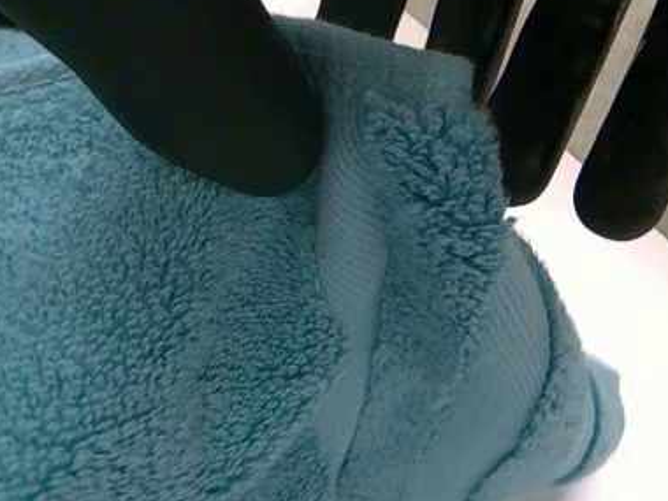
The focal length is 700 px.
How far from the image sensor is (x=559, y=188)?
2.200ft

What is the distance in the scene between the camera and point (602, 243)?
0.62m

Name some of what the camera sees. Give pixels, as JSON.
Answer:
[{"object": "towel", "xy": [204, 403]}]

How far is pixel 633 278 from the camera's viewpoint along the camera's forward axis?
0.59m

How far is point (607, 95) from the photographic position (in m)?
0.71

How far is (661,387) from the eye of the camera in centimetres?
49.2

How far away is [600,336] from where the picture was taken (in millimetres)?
513

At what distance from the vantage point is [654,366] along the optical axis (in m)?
0.51
